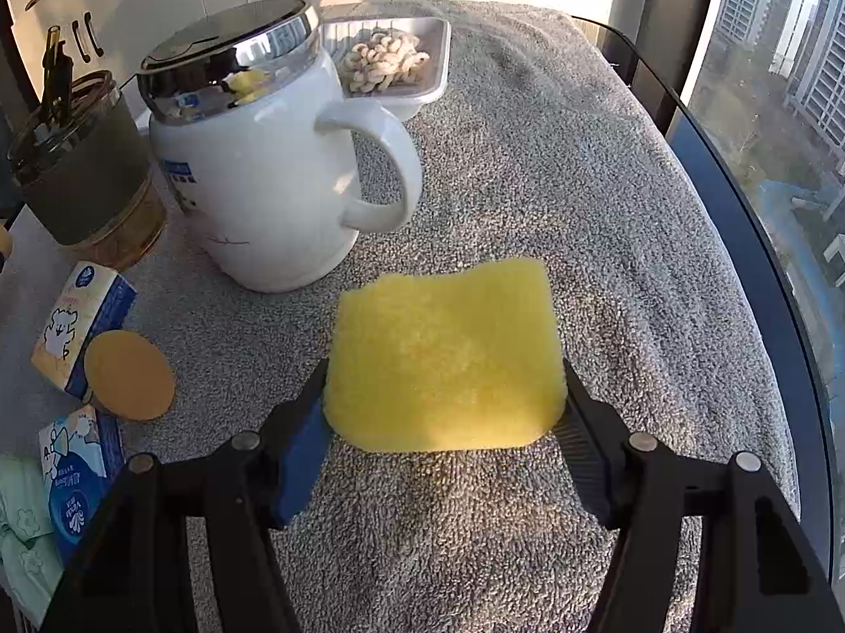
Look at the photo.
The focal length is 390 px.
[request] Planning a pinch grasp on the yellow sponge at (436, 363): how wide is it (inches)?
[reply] It's about 2.5in across.
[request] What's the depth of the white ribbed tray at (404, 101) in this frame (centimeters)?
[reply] Estimated at 22.9cm.
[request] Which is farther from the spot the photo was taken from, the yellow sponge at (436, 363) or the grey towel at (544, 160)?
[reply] The grey towel.
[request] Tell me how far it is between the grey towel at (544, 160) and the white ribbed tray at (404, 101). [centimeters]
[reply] Estimated: 9.7cm.
